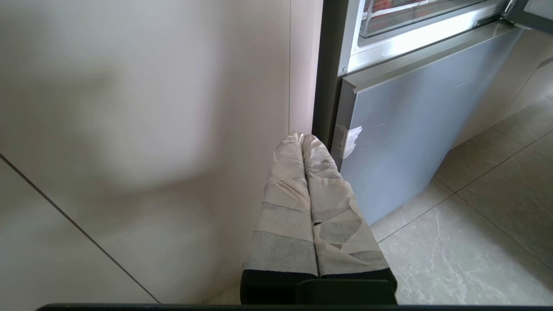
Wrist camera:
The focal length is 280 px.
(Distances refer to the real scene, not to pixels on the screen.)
Between the spot at (162, 198) and the spot at (511, 47), the distance is 102.2 cm.
From the spot at (194, 291) to the spot at (520, 131) it is 188.7 cm.
In camera coordinates, the spot at (511, 47) has a depth of 80.9 cm.
The vector from the spot at (165, 178) to the spot at (56, 18) has a length of 31.5 cm.
When the spot at (194, 291) and the spot at (520, 131) are compared by distance to the camera, the closer is the spot at (194, 291).
Of the spot at (56, 18) and the spot at (165, 178), the camera is farther from the spot at (165, 178).
